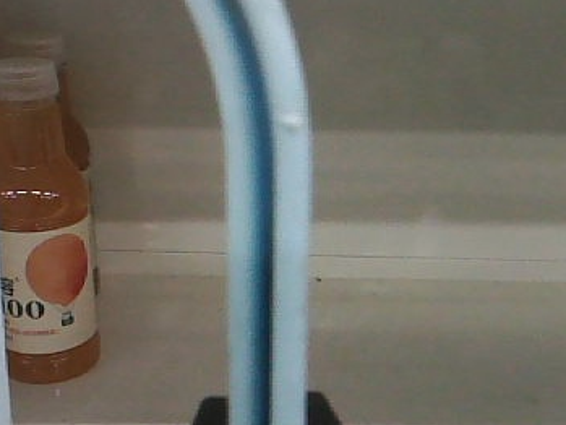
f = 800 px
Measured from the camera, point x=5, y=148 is 18.6 in away.
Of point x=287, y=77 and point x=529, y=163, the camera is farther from point x=529, y=163.
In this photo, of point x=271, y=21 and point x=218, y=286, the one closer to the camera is point x=271, y=21.
